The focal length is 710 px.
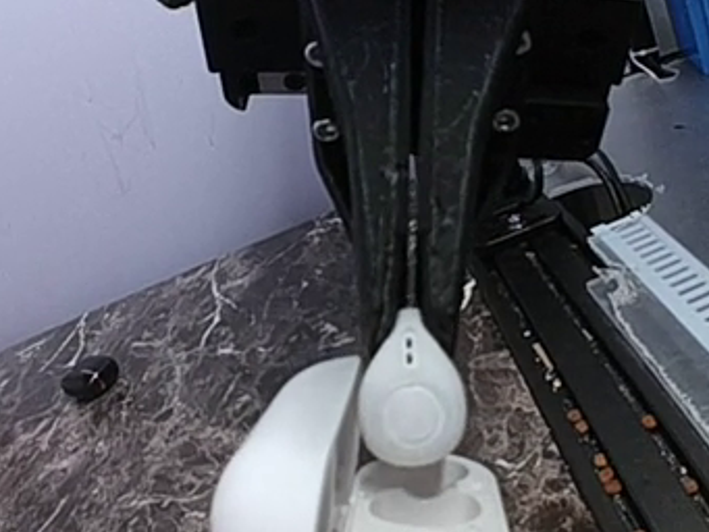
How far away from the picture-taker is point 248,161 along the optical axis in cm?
80.0

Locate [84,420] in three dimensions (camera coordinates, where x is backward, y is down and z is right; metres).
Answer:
(-0.535, 0.123, -0.217)

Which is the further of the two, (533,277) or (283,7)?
(533,277)

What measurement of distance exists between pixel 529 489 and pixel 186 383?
1.004ft

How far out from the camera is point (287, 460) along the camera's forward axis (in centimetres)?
8.2

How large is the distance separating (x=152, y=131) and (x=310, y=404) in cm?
74.0

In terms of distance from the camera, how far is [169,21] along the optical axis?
0.734 m

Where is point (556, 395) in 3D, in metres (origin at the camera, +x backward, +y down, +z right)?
(-0.353, 0.067, 0.103)

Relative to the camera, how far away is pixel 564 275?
44.4cm

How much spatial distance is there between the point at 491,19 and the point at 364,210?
4.1 centimetres

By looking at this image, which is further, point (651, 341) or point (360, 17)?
point (651, 341)

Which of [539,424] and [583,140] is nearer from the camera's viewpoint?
[583,140]

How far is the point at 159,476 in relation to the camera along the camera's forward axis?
0.425 metres

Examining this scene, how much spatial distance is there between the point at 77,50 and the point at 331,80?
28.63 inches

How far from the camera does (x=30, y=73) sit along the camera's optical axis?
0.746 m

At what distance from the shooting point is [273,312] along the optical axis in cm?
58.0

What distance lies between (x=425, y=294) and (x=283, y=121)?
27.97 inches

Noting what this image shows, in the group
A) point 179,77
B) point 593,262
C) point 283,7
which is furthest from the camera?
point 179,77

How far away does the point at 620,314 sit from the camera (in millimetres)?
376

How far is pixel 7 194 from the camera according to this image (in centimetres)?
80.0

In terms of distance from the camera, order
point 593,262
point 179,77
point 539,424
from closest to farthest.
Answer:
1. point 539,424
2. point 593,262
3. point 179,77

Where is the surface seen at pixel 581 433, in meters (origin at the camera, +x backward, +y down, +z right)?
(-0.325, 0.081, 0.108)

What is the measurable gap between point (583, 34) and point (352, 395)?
0.102 meters
